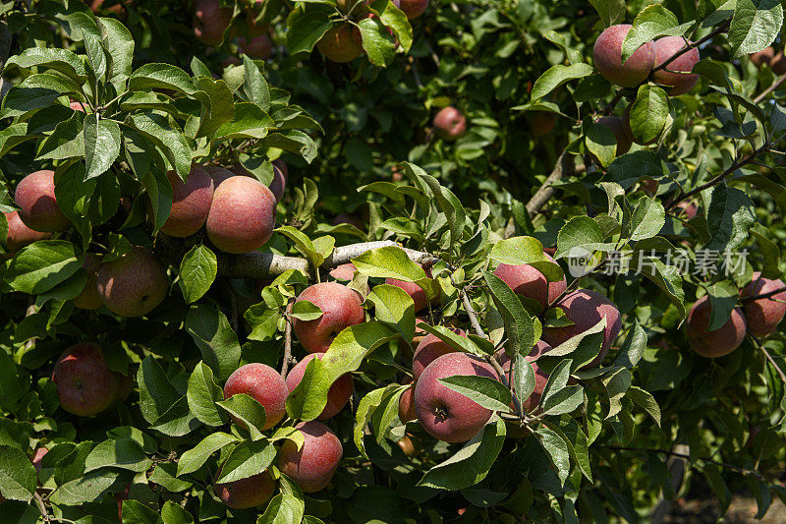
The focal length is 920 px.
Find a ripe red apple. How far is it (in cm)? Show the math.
Location: (448, 402)
Endpoints: (446, 441), (456, 353)
Size in pixels = sqrt((456 - 446)**2 + (441 - 353)**2) = 89 px
Real size ~ 6.6 cm
Depth = focal length * real size / size in pixels = 920 * 6.6 / 89 = 68.2 cm
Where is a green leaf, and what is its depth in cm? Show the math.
Location: (469, 460)
Endpoints: (426, 487), (504, 430)
Size in pixels = sqrt((504 - 426)**2 + (487 - 430)**2) = 97 px
Real size ~ 6.9 cm
Depth = focal length * real size / size in pixels = 920 * 6.9 / 97 = 65.4 cm
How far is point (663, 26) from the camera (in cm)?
79.2
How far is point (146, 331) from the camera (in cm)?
89.5
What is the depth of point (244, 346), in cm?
78.7
